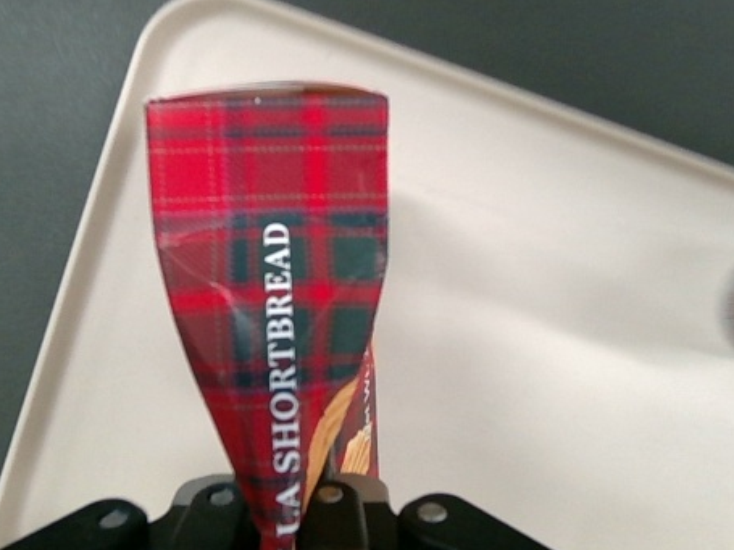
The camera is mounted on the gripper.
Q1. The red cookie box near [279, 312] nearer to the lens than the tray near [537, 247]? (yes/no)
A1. Yes

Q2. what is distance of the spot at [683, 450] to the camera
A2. About 30 cm

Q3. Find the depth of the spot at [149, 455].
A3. About 26 cm

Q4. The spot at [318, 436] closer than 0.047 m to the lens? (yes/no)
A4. No

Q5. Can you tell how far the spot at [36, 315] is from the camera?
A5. About 25 cm

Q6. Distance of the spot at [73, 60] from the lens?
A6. About 24 cm

